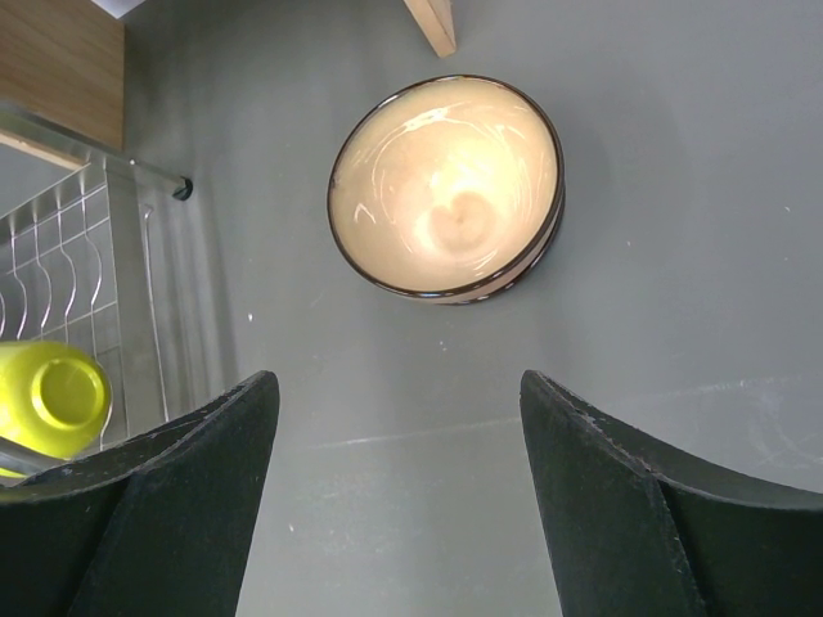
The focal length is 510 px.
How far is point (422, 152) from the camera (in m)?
0.31
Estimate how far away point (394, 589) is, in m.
0.35
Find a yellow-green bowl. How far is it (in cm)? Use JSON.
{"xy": [52, 399], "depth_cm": 38.1}
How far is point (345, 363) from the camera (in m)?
0.40
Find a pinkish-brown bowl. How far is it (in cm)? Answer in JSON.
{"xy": [444, 185], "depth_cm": 31.9}
